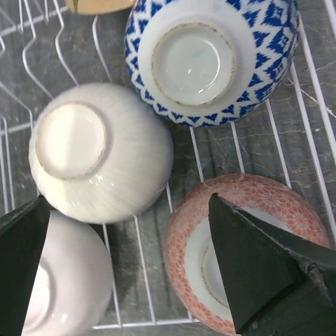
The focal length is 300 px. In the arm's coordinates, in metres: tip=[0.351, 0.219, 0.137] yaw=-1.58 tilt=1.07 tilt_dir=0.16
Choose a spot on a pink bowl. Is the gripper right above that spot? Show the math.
Pink bowl: at (184, 238)
Where the gripper would land: (171, 209)
Gap right in the image ≈ 0.019 m
Gap up in the image ≈ -0.020 m
Image right, in the arm's axes = (cos(yaw), sin(yaw)) = (cos(-1.58), sin(-1.58)) = (-0.009, -1.000)
Image up, in the arm's axes = (-sin(yaw), cos(yaw)) = (1.000, -0.009)
Move = gap right · image right + gap up · image up = 0.019 · (-0.009, -1.000) + (-0.020) · (1.000, -0.009) = (-0.020, -0.019) m
New position = tip + move = (0.351, 0.219) + (-0.020, -0.019) = (0.331, 0.200) m
Distance to move = √((-0.020)² + (-0.019)²) = 0.028 m
Lined up (within 0.02 m)? 0.028 ≥ 0.02, so no
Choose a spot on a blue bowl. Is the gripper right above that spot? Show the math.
Blue bowl: at (210, 59)
Where the gripper would land: (171, 209)
Gap right in the image ≈ 0.042 m
Gap up in the image ≈ 0.078 m
Image right, in the arm's axes = (cos(yaw), sin(yaw)) = (cos(-1.58), sin(-1.58)) = (-0.009, -1.000)
Image up, in the arm's axes = (-sin(yaw), cos(yaw)) = (1.000, -0.009)
Move = gap right · image right + gap up · image up = 0.042 · (-0.009, -1.000) + 0.078 · (1.000, -0.009) = (0.078, -0.043) m
New position = tip + move = (0.351, 0.219) + (0.078, -0.043) = (0.429, 0.176) m
Distance to move = √(0.078² + (-0.043)²) = 0.089 m
Lined up (within 0.02 m)? 0.089 ≥ 0.02, so no
